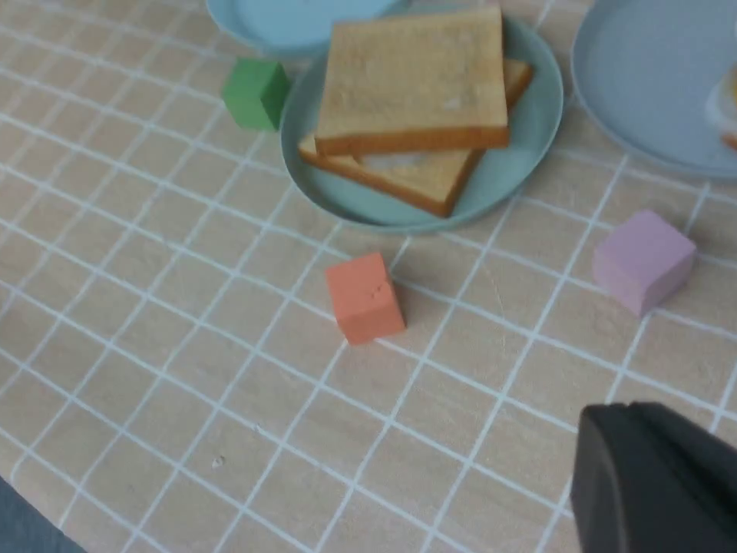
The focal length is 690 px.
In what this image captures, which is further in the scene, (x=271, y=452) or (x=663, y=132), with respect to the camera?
(x=663, y=132)

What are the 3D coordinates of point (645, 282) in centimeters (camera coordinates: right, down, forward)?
(13.8, 0.3, 35.2)

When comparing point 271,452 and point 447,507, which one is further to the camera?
point 271,452

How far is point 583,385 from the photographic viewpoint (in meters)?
0.37

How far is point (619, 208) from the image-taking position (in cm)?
41.4

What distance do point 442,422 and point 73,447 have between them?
225mm

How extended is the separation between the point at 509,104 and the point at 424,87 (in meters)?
0.06

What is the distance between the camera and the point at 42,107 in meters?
0.59

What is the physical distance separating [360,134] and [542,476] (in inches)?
8.72

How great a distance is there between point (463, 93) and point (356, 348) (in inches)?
6.62

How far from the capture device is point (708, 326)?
1.209ft

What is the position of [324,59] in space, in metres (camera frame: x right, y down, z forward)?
(-0.032, -0.157, 0.508)

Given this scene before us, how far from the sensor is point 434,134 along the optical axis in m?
0.42

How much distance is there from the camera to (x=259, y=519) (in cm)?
37.2

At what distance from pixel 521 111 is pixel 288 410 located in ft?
0.80

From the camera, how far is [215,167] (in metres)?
0.51

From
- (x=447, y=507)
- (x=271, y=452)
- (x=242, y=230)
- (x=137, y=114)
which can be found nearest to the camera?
(x=447, y=507)

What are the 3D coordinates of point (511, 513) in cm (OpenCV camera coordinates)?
(7.0, 11.7, 34.4)

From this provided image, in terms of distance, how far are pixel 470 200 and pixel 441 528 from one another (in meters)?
0.20

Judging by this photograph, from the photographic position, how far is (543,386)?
1.221 ft

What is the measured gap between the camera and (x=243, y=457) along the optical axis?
0.39 metres

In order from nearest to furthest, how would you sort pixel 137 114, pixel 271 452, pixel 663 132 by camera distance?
pixel 271 452
pixel 663 132
pixel 137 114

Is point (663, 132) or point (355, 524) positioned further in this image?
point (663, 132)
